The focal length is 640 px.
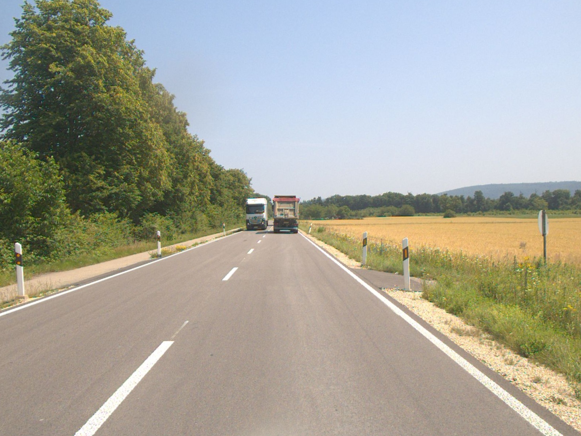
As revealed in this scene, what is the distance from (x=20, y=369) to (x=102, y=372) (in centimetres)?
96

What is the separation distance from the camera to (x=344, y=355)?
7.17m

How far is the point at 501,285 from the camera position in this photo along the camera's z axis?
40.5ft

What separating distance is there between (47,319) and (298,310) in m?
4.06

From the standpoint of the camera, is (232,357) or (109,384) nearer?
(109,384)

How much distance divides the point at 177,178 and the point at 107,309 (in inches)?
1968

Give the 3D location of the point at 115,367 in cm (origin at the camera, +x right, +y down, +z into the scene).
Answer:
(-181, 147, 661)

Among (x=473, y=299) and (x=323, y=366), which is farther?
(x=473, y=299)

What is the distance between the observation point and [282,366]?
6591mm

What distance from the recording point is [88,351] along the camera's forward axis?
747cm

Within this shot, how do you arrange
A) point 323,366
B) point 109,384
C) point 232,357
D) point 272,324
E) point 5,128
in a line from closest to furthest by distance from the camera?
point 109,384, point 323,366, point 232,357, point 272,324, point 5,128

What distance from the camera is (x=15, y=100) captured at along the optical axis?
39962mm

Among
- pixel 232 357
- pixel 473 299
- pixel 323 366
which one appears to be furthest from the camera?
pixel 473 299

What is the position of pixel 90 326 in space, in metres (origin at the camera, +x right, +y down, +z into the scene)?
(-2.93, 1.51, 9.37)

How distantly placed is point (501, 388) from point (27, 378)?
4.55 metres

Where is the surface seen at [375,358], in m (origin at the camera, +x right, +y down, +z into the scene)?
(0.94, 1.48, 7.03)

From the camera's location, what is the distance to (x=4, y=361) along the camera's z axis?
721 centimetres

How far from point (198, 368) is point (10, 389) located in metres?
1.76

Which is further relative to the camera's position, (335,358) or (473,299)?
(473,299)

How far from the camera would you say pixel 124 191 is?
46745 mm

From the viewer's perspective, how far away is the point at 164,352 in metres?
7.26

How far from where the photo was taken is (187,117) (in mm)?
70471

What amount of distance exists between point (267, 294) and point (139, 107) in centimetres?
3307
